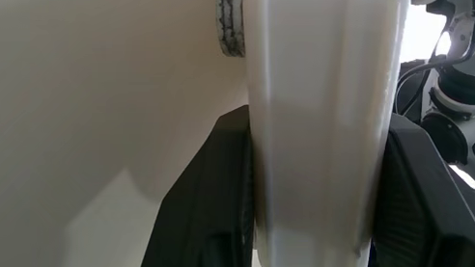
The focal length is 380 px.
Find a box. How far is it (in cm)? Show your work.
Position in the image: (325, 97)
Edge pixels: (249, 105), (392, 105)
Size in the image = 392 - 249 = 143 px
True size ≈ 2.4 cm
Distance from the camera = focal length × true size / size in the image = 380 × 2.4 / 143 = 6.4 cm
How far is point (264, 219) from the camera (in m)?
0.07
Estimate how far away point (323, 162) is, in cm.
6.7
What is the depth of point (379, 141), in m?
0.07
